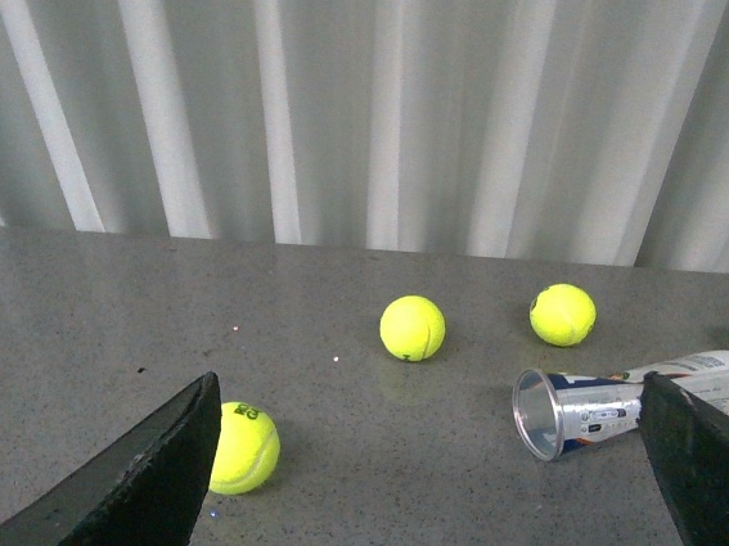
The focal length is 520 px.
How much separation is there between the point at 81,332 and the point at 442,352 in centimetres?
39.3

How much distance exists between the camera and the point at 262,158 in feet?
2.337

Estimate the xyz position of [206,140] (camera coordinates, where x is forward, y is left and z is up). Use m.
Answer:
(0.698, 0.212, 0.177)

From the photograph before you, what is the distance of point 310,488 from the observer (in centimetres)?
39.8

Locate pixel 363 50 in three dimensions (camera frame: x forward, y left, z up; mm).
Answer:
(628, 1, 270)

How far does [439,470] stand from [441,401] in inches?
3.22

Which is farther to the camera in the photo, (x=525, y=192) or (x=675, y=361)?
(x=525, y=192)

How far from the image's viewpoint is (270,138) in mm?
679

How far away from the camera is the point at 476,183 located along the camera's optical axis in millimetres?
706

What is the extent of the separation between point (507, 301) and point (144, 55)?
21.14 inches

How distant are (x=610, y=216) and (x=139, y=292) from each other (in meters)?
0.634

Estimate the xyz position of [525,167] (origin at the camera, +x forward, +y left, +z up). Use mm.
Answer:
(681, -214, 140)

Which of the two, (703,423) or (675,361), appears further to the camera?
(675,361)

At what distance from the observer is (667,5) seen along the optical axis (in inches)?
22.71

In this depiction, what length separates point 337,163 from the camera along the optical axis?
71.2 cm

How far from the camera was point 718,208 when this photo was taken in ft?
2.264

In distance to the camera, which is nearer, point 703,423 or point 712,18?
point 703,423

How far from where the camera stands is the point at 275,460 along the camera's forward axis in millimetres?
393

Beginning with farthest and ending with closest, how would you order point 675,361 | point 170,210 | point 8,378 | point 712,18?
point 170,210 → point 712,18 → point 8,378 → point 675,361

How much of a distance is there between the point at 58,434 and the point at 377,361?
0.968ft

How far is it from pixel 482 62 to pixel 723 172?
0.359 meters

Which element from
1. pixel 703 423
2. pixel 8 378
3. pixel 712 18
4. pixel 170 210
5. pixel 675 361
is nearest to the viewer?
pixel 703 423

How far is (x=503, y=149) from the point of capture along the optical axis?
0.670 m
